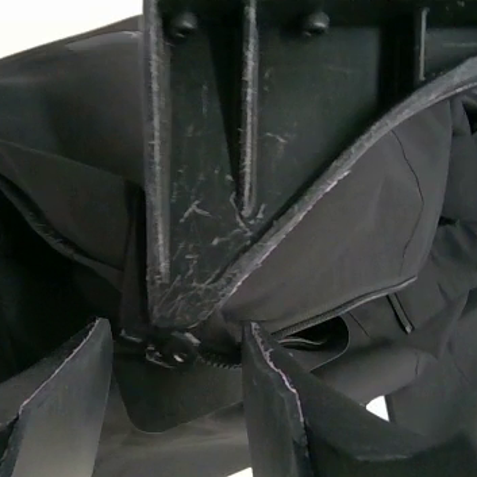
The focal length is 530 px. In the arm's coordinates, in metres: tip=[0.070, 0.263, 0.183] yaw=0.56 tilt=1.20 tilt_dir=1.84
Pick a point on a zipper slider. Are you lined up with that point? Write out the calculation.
Zipper slider: pixel (170, 345)
Going straight down, the gripper lands at: (175, 333)
Gap right in the image ≈ -0.004 m
Gap up in the image ≈ -0.004 m
Image right, in the arm's axes = (cos(yaw), sin(yaw)) = (cos(0.56), sin(0.56)) = (0.847, 0.531)
Image up, in the arm's axes = (-sin(yaw), cos(yaw)) = (-0.531, 0.847)
Move = gap right × image right + gap up × image up = -0.004 × (0.847, 0.531) + (-0.004) × (-0.531, 0.847) = (-0.001, -0.006) m
New position = tip + move = (0.070, 0.263) + (-0.001, -0.006) = (0.069, 0.257) m
Length of the move = √((-0.001)² + (-0.006)²) = 0.006 m
Lined up (within 0.02 m)? 0.006 < 0.02, so yes
